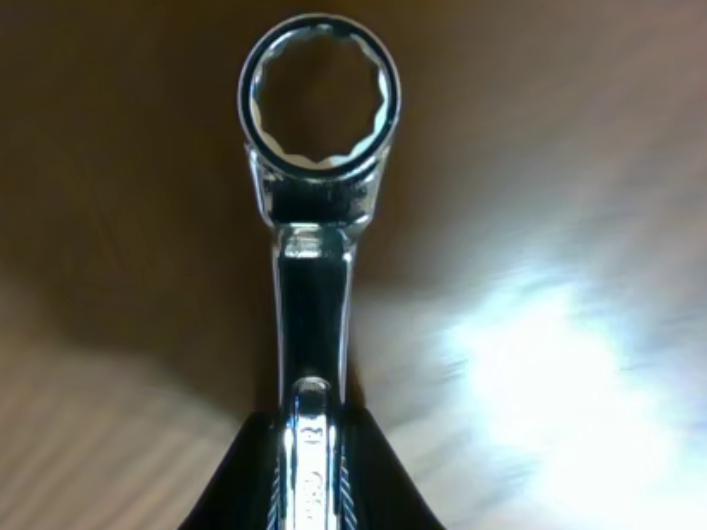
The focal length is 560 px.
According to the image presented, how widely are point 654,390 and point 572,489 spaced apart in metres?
0.02

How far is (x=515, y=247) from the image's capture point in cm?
8.5

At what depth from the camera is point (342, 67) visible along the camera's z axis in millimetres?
71

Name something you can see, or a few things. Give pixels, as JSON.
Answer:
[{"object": "chrome ring wrench", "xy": [316, 203]}]

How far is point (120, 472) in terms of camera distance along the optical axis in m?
0.10

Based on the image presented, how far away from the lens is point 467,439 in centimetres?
10.0

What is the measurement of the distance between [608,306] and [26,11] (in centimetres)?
9.3

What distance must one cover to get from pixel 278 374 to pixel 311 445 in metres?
0.01

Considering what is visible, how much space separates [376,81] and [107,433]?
78 millimetres

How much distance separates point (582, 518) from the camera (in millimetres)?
109

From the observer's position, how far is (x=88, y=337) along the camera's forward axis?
0.09 meters

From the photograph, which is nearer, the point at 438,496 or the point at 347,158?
the point at 347,158

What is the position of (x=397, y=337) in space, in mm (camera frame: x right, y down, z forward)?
(7, 12, 91)

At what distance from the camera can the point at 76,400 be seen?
0.10 metres

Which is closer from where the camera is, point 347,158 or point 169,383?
point 347,158

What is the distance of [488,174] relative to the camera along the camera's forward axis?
80mm

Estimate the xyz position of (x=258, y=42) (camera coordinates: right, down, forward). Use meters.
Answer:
(-0.012, -0.029, 0.070)

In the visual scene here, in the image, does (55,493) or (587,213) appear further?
(55,493)
